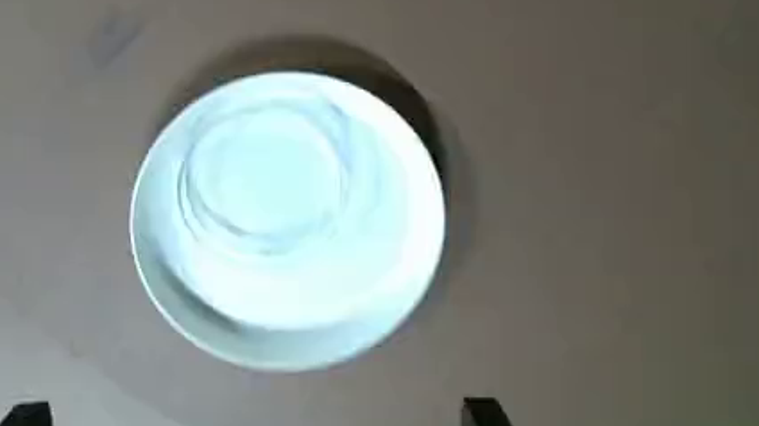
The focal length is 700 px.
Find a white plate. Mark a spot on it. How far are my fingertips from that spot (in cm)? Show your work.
Where the fingertips would meet: at (263, 407), depth ≈ 15.6 cm
White plate: at (289, 206), depth ≈ 42.9 cm
Forward = object depth − fingertip depth = 42.9 − 15.6 = 27.3 cm
Right of the fingertips ≈ 0.1 cm
Down from the fingertips ≈ -2.8 cm
Distance = √(forward² + right² + down²) = √(27.3² + 0.1² + (-2.8)²) = 27.4 cm
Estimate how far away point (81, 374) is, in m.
0.454
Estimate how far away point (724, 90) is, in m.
0.426
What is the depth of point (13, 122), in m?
0.406
